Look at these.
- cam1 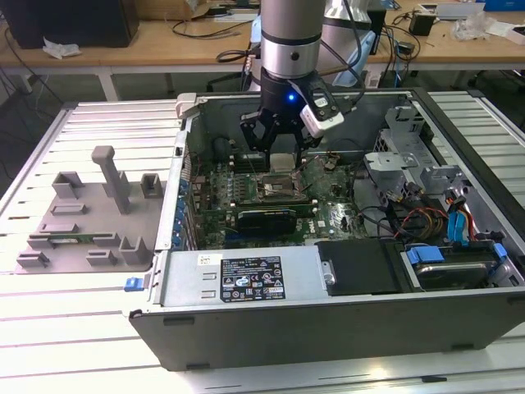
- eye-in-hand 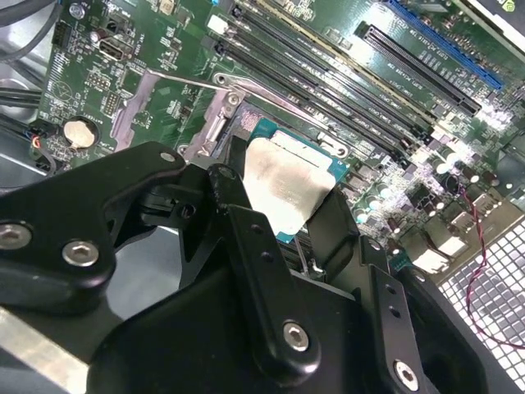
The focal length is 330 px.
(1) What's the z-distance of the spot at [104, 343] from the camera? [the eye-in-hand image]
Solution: ~5.6 centimeters
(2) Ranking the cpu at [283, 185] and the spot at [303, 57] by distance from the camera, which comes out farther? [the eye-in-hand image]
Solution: the spot at [303, 57]
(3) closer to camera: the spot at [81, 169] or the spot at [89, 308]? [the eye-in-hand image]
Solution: the spot at [89, 308]
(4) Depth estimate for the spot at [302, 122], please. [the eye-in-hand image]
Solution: ~21.5 centimeters
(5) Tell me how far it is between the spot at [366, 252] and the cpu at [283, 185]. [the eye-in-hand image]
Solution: ~4.9 centimeters
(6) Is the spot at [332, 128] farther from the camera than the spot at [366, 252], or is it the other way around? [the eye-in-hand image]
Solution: the spot at [332, 128]
